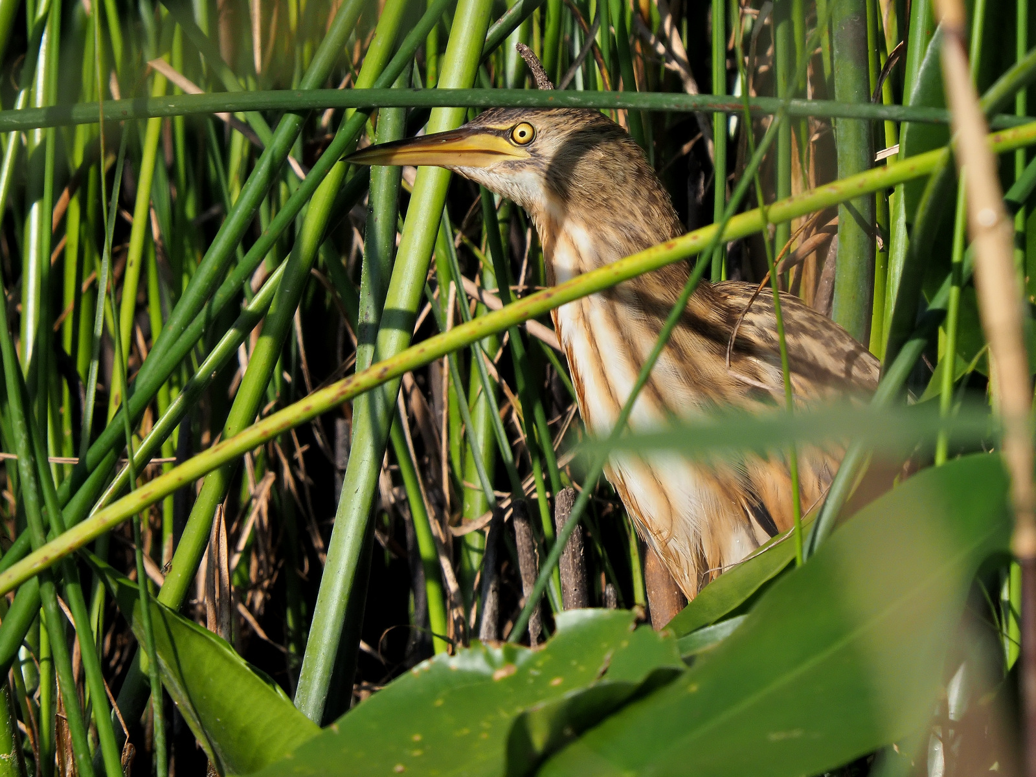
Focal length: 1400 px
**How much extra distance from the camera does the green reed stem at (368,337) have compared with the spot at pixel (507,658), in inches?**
3.5 inches.

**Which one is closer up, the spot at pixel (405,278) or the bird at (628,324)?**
The spot at pixel (405,278).

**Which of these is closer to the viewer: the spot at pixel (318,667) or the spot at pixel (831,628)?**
The spot at pixel (831,628).

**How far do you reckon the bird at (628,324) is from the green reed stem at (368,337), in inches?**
4.8 inches.

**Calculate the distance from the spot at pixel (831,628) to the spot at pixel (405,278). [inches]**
7.0 inches.

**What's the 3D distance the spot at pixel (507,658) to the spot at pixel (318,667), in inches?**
3.9 inches.

